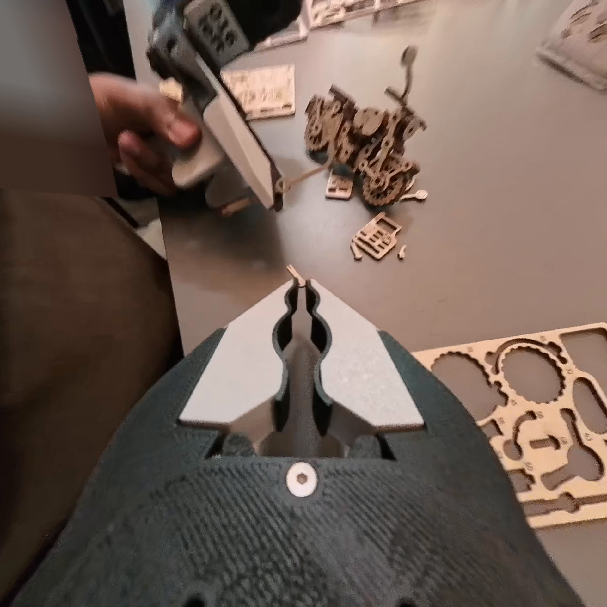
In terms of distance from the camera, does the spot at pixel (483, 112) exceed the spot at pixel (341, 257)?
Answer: yep
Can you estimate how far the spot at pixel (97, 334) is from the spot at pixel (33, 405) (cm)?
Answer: 4.7
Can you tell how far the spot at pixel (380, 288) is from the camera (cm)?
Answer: 18.3
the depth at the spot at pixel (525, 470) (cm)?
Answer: 13.1
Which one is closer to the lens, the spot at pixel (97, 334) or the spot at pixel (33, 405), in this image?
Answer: spot at pixel (33, 405)
